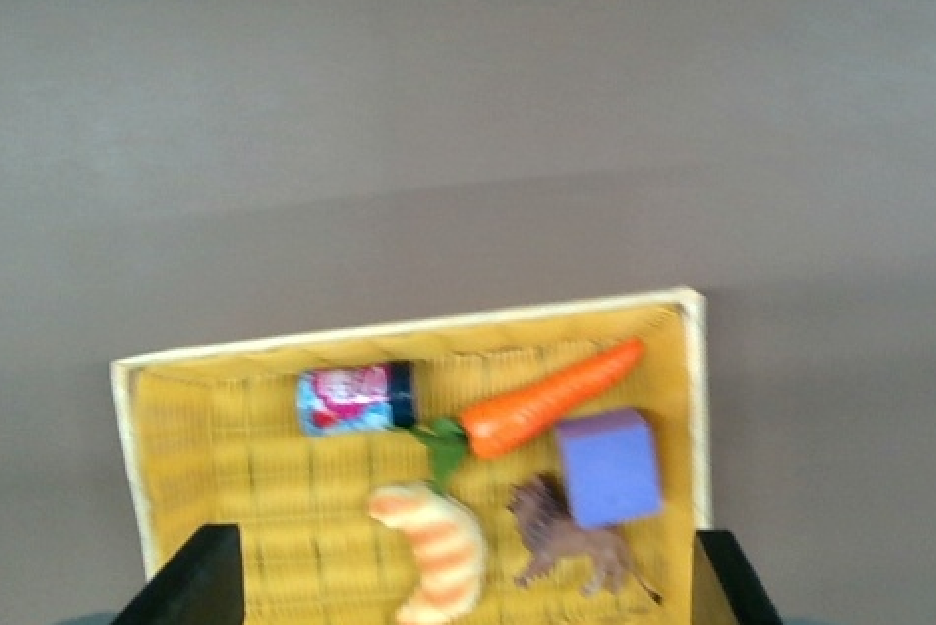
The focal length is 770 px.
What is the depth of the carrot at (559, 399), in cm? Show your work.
Actual size ≈ 12.3 cm
Opposite edges: (468, 438), (627, 372)
Size in pixels = sqrt((627 - 468)^2 + (438 - 372)^2) = 172 px
Distance = focal length * actual size / size in pixels = 770 * 12.3 / 172 = 55.1 cm
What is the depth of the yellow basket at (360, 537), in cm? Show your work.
Actual size ≈ 38.4 cm
Opposite edges: (145, 564), (708, 494)
Size in pixels = sqrt((708 - 145)^2 + (564 - 494)^2) = 567 px
Distance = focal length * actual size / size in pixels = 770 * 38.4 / 567 = 52.1 cm
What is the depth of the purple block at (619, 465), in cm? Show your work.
Actual size ≈ 6.3 cm
Opposite edges: (564, 477), (655, 458)
Size in pixels = sqrt((655 - 564)^2 + (477 - 458)^2) = 93 px
Distance = focal length * actual size / size in pixels = 770 * 6.3 / 93 = 52.2 cm
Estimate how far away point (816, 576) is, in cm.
59.9
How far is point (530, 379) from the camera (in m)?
0.57
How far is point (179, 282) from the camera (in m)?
0.56
